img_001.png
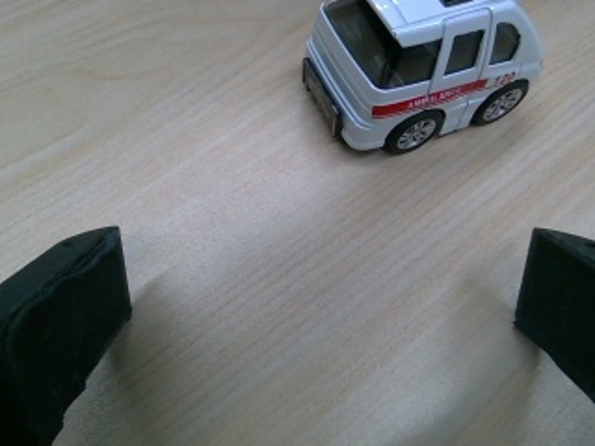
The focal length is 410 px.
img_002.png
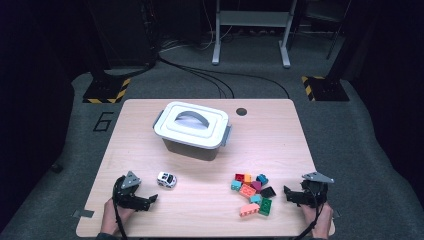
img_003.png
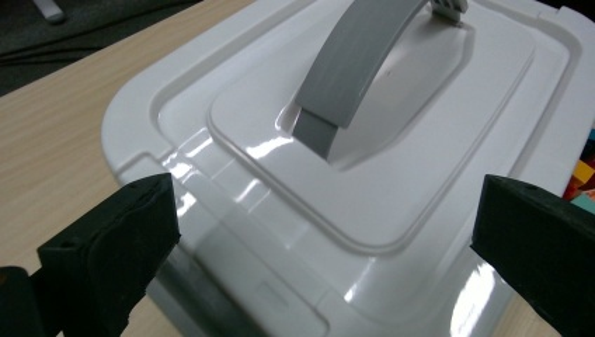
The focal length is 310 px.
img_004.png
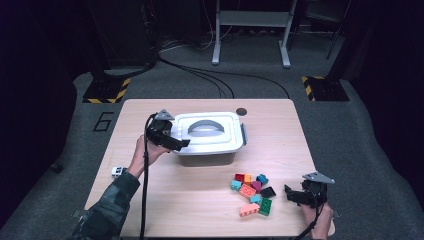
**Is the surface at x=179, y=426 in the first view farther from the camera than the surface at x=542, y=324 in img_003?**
nope

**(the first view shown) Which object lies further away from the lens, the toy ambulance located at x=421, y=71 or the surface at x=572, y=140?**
the surface at x=572, y=140

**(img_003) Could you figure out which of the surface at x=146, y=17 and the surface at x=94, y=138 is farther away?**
the surface at x=146, y=17

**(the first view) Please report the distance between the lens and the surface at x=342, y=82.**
10.6 centimetres

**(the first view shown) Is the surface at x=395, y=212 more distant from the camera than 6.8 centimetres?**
yep

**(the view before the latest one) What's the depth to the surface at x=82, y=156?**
26.8 centimetres

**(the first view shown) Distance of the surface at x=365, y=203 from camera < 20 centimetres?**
yep

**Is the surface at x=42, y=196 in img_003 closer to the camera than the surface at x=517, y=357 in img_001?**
nope

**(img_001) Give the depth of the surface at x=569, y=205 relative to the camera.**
11.6 centimetres

